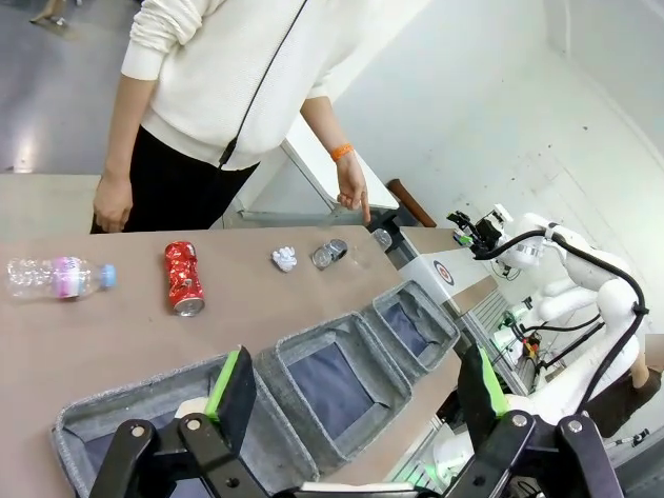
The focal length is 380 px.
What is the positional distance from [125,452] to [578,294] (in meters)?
2.24

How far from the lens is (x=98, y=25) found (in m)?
2.30

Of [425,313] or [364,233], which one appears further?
[364,233]

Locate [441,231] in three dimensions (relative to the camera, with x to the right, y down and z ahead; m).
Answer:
(0.802, -0.133, 2.723)

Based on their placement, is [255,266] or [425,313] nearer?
[255,266]

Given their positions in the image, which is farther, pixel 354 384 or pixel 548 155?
pixel 548 155

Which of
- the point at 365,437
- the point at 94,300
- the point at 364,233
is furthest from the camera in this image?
the point at 364,233

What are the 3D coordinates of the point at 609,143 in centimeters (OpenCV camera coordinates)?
(244.9, -94.5, 264.9)

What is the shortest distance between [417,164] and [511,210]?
1.04 meters

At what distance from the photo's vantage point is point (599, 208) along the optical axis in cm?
276.9

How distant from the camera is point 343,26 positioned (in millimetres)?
674

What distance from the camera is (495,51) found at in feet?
8.26

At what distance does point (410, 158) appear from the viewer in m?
3.48

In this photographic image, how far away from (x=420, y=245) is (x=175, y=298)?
1762mm

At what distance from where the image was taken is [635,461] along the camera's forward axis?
1.29 metres

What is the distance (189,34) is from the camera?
53.3 centimetres

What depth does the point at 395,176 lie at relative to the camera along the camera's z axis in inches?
143.39

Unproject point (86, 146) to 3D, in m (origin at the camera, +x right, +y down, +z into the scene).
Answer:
(-1.363, -0.573, 1.766)

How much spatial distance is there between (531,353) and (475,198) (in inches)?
66.47

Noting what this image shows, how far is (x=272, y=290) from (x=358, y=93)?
5.936 feet

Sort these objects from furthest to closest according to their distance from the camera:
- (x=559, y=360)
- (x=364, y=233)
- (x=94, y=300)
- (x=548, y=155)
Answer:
(x=548, y=155)
(x=559, y=360)
(x=364, y=233)
(x=94, y=300)

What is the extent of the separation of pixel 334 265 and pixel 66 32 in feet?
9.41

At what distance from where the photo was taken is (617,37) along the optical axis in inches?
68.49
